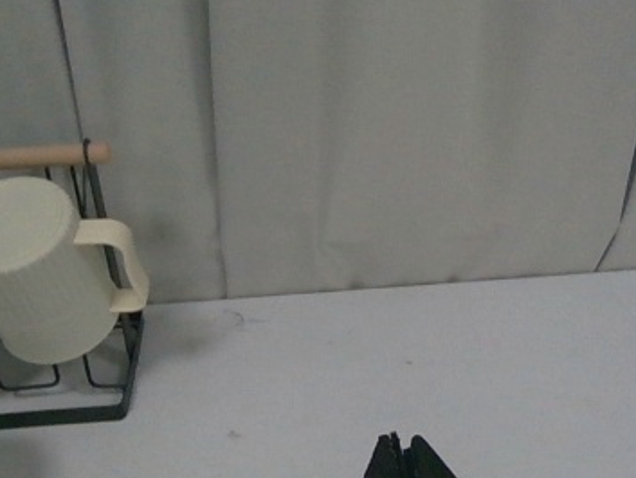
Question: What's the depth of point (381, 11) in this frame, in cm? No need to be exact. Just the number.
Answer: 51

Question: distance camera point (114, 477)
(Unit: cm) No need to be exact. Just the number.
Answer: 45

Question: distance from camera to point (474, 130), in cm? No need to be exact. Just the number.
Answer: 56

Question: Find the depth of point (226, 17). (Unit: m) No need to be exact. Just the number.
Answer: 0.49

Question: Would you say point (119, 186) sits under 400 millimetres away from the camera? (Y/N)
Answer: N

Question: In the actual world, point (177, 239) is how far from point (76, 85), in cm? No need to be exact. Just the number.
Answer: 15

